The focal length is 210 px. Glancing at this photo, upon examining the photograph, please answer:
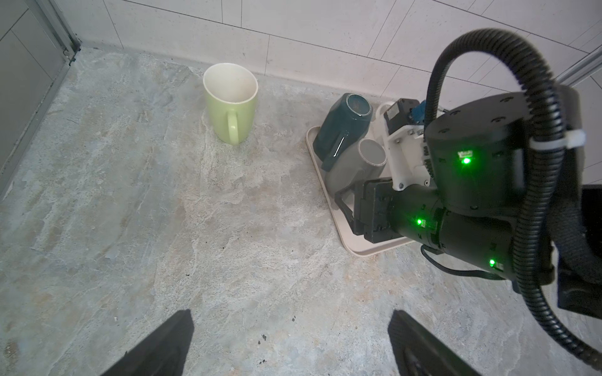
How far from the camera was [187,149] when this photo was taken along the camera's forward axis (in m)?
0.37

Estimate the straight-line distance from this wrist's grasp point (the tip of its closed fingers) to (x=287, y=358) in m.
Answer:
0.24

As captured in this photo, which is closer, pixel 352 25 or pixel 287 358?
pixel 287 358

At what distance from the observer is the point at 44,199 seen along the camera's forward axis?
29.2 cm

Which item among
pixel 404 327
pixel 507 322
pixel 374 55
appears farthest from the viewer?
pixel 374 55

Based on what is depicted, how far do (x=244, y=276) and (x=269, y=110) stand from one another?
323mm

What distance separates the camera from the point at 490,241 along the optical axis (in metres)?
0.16

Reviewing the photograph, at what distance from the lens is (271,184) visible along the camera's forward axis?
0.38m

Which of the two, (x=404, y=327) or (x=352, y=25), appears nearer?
(x=404, y=327)

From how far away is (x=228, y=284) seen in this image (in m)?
0.30

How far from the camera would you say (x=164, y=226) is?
315 millimetres

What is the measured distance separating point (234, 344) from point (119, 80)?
1.572 ft

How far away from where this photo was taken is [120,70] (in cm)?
40.8

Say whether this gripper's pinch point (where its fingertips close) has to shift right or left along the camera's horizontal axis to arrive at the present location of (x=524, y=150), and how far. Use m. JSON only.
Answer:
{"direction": "right", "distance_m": 0.143}

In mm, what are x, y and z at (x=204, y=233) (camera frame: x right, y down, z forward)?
(-135, 53, 324)

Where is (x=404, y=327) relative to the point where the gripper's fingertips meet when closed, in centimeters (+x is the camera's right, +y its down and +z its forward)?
(4.4, -0.2, -1.3)

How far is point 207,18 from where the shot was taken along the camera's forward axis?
0.42 metres

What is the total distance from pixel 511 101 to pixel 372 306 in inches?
11.83

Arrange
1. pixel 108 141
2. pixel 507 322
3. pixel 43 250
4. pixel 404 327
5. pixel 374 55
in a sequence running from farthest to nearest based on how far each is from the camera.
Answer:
pixel 374 55 > pixel 507 322 > pixel 108 141 > pixel 43 250 > pixel 404 327

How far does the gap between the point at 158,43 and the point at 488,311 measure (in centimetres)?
82.6

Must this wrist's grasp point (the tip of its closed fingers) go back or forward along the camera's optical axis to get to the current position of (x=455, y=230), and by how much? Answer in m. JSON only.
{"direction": "forward", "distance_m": 0.086}

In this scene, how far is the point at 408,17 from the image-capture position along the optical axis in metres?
0.44

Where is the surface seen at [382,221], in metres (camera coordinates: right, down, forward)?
(0.106, 0.027, 0.249)

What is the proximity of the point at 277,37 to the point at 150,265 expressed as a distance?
47.7cm

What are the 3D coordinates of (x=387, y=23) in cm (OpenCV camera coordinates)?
(20.4, -35.0, 45.2)

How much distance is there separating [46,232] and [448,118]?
475 millimetres
